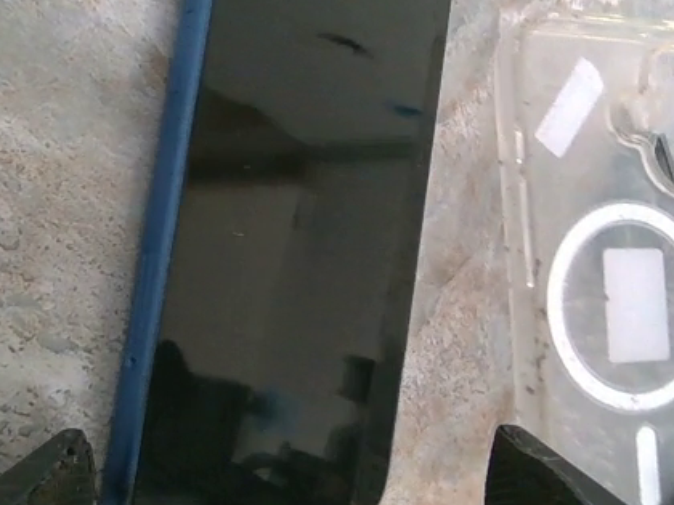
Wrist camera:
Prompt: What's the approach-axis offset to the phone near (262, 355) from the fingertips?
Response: ~2 centimeters

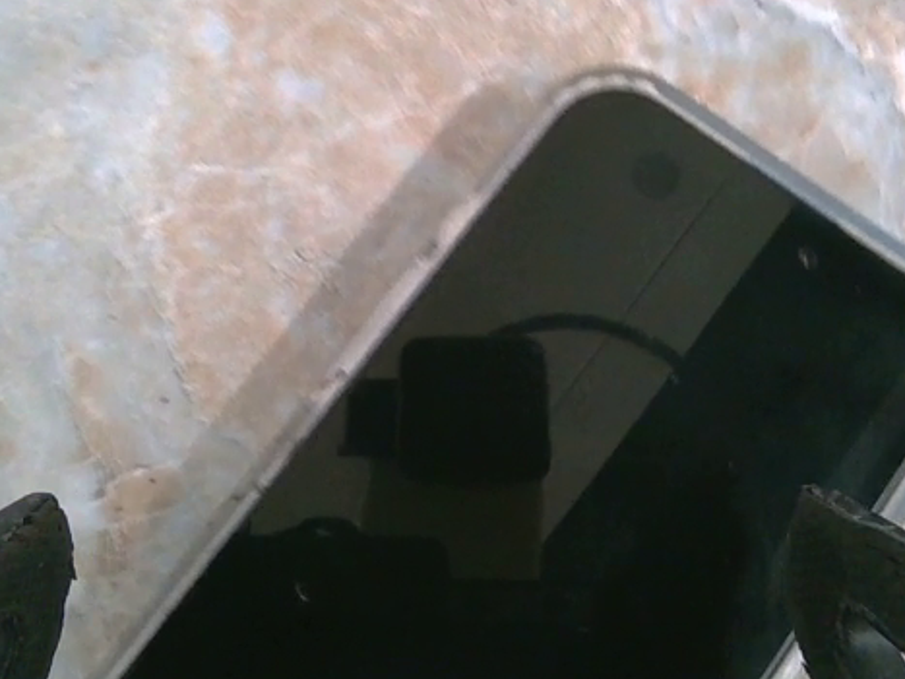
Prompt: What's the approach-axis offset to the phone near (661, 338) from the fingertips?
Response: ~2 centimeters

